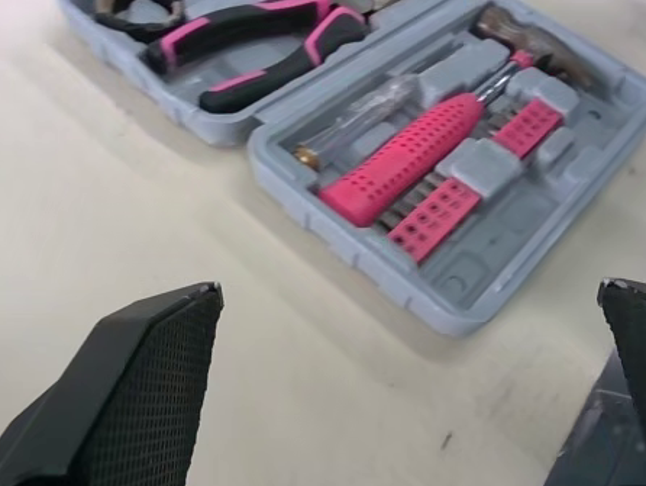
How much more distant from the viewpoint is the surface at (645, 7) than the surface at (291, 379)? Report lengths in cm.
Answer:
17.2 cm
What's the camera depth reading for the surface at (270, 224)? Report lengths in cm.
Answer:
22.9 cm
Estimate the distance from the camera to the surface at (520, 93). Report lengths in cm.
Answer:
27.6 cm
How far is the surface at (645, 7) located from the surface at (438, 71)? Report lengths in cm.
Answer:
20.0 cm
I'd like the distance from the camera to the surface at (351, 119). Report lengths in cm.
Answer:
25.0 cm
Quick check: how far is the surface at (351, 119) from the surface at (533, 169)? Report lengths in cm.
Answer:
8.5 cm
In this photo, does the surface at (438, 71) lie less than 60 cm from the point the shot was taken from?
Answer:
yes
